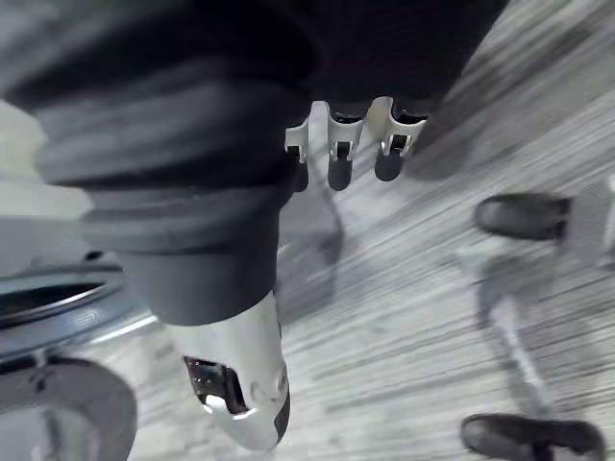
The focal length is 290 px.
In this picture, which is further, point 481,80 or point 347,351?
point 347,351

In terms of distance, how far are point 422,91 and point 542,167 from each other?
0.525 m

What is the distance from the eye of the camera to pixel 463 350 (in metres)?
0.505

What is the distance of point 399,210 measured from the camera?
55.5 centimetres

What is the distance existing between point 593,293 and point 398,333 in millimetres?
296

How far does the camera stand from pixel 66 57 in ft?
0.193

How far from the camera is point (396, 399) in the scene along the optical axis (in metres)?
0.562

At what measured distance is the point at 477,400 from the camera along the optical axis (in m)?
0.496

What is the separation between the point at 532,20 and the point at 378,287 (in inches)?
19.84

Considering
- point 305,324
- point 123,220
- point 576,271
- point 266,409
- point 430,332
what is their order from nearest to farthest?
point 123,220
point 266,409
point 576,271
point 430,332
point 305,324

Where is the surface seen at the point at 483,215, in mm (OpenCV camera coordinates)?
(309, -42, 487)

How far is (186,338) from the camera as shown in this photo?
0.073 meters

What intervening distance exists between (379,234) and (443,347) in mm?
232

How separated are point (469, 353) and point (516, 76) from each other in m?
0.463

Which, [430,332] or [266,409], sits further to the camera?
[430,332]

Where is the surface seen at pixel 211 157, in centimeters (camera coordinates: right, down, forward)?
(-1.5, -1.5, 5.1)

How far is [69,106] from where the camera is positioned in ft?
0.222

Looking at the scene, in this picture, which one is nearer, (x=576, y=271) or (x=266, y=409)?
(x=266, y=409)

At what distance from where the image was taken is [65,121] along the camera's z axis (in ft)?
0.227

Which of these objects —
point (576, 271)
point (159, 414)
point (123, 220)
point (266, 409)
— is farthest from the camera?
point (159, 414)

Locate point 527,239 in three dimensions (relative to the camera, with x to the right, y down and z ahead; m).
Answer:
(0.361, -0.002, 0.460)

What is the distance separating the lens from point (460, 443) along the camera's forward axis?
1.671ft

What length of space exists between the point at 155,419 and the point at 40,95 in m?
1.133
